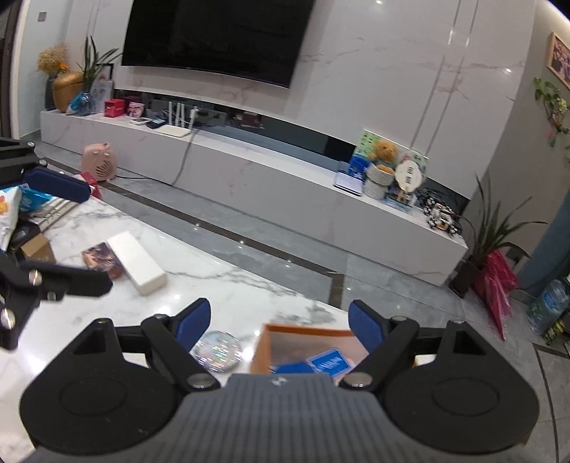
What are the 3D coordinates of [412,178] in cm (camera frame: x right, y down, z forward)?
(69.4, -32.0, 126.4)

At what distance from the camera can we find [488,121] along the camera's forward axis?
1.031 m

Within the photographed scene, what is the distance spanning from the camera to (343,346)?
352 millimetres

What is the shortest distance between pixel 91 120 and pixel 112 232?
1.543 m

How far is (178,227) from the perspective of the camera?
1.235 metres

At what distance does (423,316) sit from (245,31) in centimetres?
170.6

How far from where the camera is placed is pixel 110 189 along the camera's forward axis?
1337mm

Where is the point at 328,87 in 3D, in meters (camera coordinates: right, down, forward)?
(0.254, -0.794, 1.227)

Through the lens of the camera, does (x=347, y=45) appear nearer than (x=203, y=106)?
Yes

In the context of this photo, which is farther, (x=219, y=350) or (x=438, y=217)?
(x=438, y=217)

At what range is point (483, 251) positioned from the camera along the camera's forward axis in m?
1.216

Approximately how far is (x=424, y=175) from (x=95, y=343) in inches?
59.81

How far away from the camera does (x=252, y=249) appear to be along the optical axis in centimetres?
124.7

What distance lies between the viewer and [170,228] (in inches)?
47.98

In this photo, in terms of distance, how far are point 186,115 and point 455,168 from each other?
161.4 centimetres

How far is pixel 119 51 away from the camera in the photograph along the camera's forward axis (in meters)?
1.307

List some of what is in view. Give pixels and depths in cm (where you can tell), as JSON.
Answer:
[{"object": "white rectangular box", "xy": [137, 262], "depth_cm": 44.0}, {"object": "dark card", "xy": [103, 262], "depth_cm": 41.8}, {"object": "blue card", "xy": [330, 362], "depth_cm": 31.2}, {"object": "long white TV bench", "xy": [285, 178], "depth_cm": 129.8}, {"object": "plant", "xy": [499, 235]}]

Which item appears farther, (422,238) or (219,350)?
(422,238)
